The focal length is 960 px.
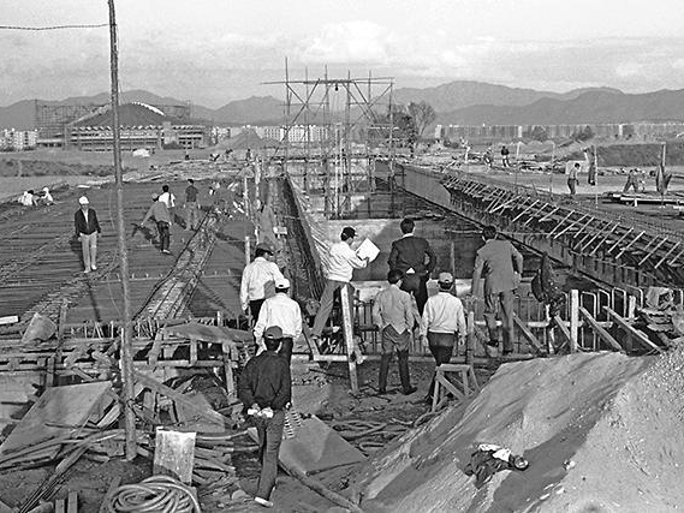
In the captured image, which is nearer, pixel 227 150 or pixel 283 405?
pixel 283 405

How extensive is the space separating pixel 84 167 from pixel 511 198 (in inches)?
1814

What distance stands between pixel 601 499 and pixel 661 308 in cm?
758

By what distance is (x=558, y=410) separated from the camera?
6.78 metres

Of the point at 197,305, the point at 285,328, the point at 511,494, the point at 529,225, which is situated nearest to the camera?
the point at 511,494

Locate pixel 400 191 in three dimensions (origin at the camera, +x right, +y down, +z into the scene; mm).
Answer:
(3471, -3825, 56387)

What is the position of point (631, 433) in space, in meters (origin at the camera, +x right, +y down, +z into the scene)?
(1.86, 1.13, 6.12)

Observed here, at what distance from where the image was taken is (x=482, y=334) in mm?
11715

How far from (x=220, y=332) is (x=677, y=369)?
5.98 metres

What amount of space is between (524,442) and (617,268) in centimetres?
1678

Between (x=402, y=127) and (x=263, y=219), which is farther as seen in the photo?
(x=402, y=127)

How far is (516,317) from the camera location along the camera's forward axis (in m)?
11.8

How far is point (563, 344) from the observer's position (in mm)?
11745

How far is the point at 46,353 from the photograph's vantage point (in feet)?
35.5

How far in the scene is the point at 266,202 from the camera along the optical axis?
2843 centimetres

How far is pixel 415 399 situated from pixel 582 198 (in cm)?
2508

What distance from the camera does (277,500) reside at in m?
7.40

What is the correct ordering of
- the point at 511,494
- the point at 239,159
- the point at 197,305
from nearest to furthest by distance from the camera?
the point at 511,494 < the point at 197,305 < the point at 239,159

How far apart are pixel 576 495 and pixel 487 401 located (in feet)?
6.38

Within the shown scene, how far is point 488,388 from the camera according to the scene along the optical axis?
7700 millimetres

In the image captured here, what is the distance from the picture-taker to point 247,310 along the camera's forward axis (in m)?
11.3

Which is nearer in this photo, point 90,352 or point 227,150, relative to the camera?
point 90,352

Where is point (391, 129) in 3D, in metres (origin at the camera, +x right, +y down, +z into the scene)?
(2.37, -6.13, 46.03)
